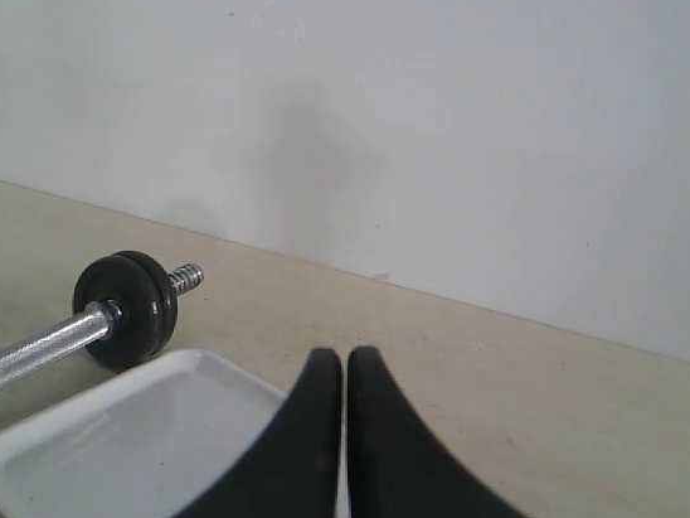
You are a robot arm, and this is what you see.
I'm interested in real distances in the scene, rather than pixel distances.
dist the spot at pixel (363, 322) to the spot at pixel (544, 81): 0.30 meters
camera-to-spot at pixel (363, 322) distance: 0.65 meters
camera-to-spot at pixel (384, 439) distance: 0.08 meters
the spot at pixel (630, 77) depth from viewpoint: 0.56 meters
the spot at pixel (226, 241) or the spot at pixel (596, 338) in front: the spot at pixel (596, 338)
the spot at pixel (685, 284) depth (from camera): 0.61 meters
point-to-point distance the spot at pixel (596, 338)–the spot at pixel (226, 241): 0.46 meters
